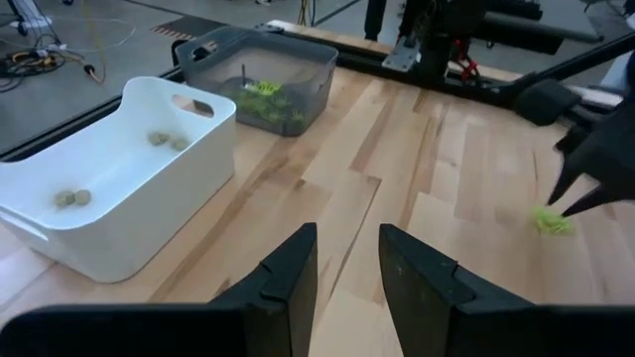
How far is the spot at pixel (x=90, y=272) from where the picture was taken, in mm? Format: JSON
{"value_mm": 245}
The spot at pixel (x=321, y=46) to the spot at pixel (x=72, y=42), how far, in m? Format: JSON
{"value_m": 3.234}
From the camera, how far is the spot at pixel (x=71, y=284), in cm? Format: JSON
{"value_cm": 26.0}
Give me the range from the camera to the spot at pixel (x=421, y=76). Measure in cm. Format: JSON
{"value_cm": 57.3}
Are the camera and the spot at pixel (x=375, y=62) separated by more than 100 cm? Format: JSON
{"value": false}
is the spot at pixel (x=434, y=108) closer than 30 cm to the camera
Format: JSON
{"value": false}
